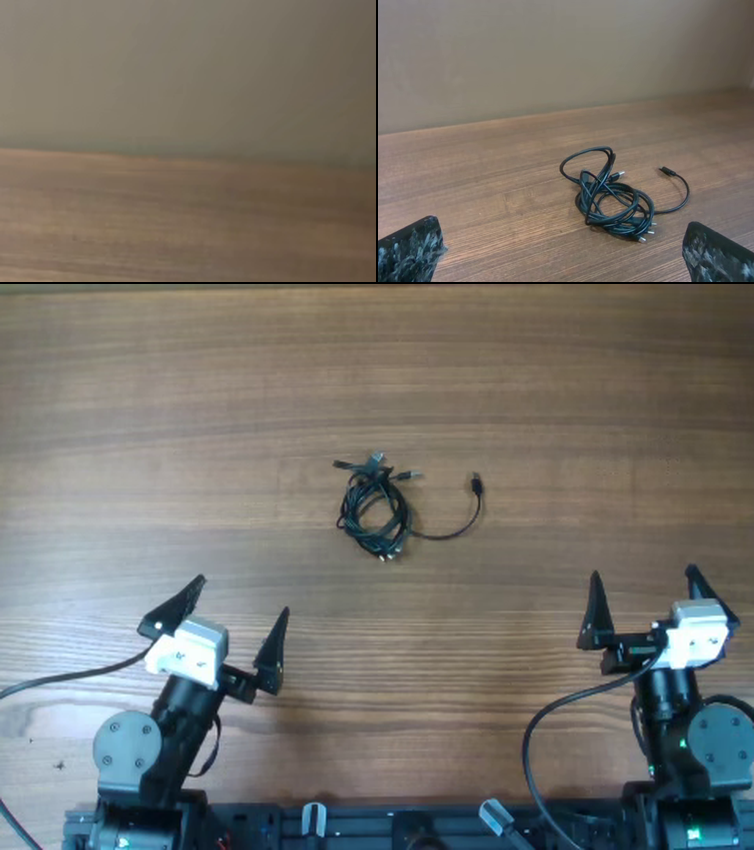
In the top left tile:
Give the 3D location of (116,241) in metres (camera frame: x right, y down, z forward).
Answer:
(-0.064, 0.088, 0.463)

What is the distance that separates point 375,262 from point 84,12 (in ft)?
1.246

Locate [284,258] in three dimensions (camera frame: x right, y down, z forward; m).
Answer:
(0.081, 0.101, 0.475)

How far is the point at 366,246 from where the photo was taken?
510 mm

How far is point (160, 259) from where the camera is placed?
1.470 feet

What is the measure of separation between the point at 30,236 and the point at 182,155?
249 mm

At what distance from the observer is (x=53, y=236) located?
0.459m

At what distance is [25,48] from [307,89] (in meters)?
0.325

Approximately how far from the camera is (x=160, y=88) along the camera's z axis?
627 mm

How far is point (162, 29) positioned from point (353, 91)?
0.759ft

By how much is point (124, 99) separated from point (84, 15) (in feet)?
0.350

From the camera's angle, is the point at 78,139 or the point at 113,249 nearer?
the point at 113,249

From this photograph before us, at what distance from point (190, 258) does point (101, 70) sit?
25.8 cm

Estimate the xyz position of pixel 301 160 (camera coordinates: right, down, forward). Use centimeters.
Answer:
(13.3, 2.5, 68.1)

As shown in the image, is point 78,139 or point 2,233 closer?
point 2,233

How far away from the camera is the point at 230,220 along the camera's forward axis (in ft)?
1.724

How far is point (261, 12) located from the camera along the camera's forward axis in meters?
0.605

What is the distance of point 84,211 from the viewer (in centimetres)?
50.5

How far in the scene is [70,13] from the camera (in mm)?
582

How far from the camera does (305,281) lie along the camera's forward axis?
44.8 centimetres

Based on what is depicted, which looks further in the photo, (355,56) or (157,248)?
(355,56)
